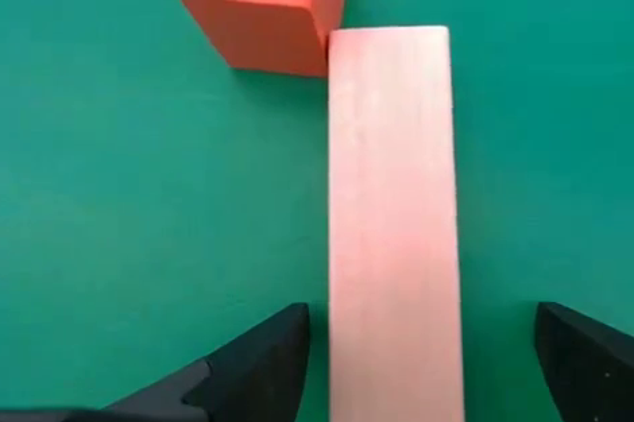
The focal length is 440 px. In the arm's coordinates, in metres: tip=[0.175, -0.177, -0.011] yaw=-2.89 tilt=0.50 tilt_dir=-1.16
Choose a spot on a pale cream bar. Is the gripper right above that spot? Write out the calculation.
Pale cream bar: pixel (393, 231)
Spot straight below the gripper: (421, 320)
Error right in the image ≈ -0.005 m
Error up in the image ≈ 0.019 m
Image right, in the arm's axes = (cos(yaw), sin(yaw)) = (cos(-2.89), sin(-2.89)) = (-0.969, -0.249)
Image up, in the arm's axes = (-sin(yaw), cos(yaw)) = (0.249, -0.969)
Move = error right * image right + error up * image up = -0.005 * (-0.969, -0.249) + 0.019 * (0.249, -0.969) = (0.010, -0.017) m
Goal = tip + move = (0.175, -0.177) + (0.010, -0.017) = (0.185, -0.194) m
Distance to move = sqrt(0.010^2 + (-0.017)^2) = 0.01972 m
Lined up (within 0.02 m)? 0.01972 < 0.02, so yes
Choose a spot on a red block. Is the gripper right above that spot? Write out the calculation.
Red block: pixel (269, 31)
Spot straight below the gripper: (421, 320)
Error right in the image ≈ -0.035 m
Error up in the image ≈ 0.066 m
Image right, in the arm's axes = (cos(yaw), sin(yaw)) = (cos(-2.89), sin(-2.89)) = (-0.969, -0.249)
Image up, in the arm's axes = (-sin(yaw), cos(yaw)) = (0.249, -0.969)
Move = error right * image right + error up * image up = -0.035 * (-0.969, -0.249) + 0.066 * (0.249, -0.969) = (0.050, -0.055) m
Goal = tip + move = (0.175, -0.177) + (0.050, -0.055) = (0.225, -0.232) m
Distance to move = sqrt(0.050^2 + (-0.055)^2) = 0.074 m
Lined up (within 0.02 m)? 0.074 >= 0.02, so no
